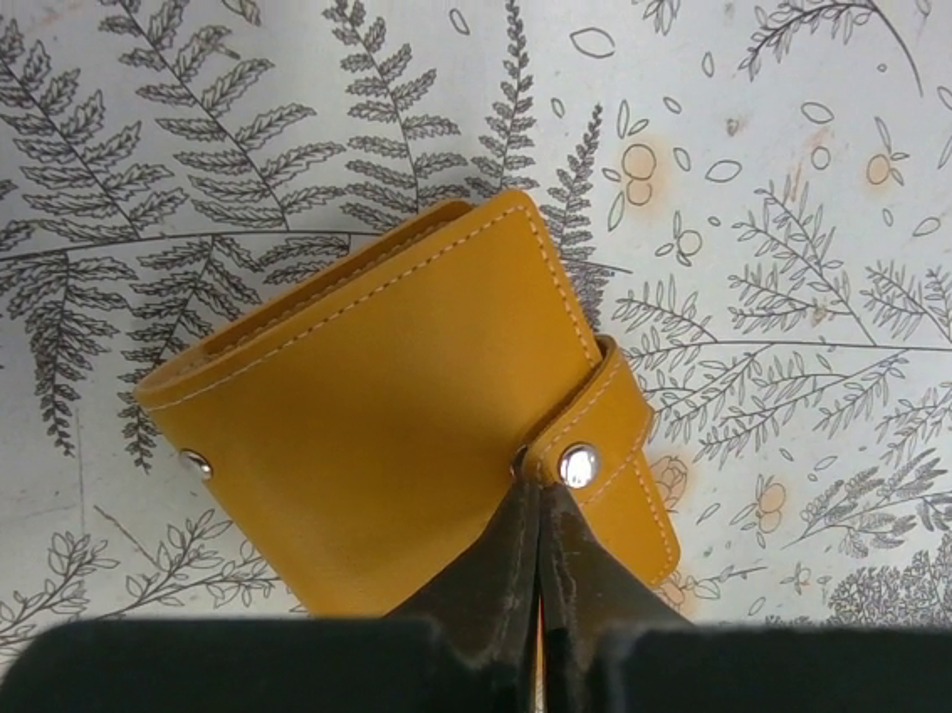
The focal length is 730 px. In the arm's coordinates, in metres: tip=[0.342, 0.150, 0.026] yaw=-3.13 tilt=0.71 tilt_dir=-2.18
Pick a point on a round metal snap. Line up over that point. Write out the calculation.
Round metal snap: pixel (580, 465)
Spot straight below the gripper: (495, 461)
Gap right in the image ≈ 0.009 m
Gap up in the image ≈ 0.006 m
Image right, in the arm's axes = (cos(yaw), sin(yaw)) = (cos(-3.13), sin(-3.13)) = (-1.000, -0.012)
Image up, in the arm's axes = (-sin(yaw), cos(yaw)) = (0.012, -1.000)
Move = gap right * image right + gap up * image up = 0.009 * (-1.000, -0.012) + 0.006 * (0.012, -1.000) = (-0.009, -0.006) m
Target = tip + move = (0.342, 0.150) + (-0.009, -0.006) = (0.333, 0.144) m
Length of the move = sqrt((-0.009)^2 + (-0.006)^2) = 0.011 m
Lined up already (within 0.02 m)? 0.011 < 0.02, so yes
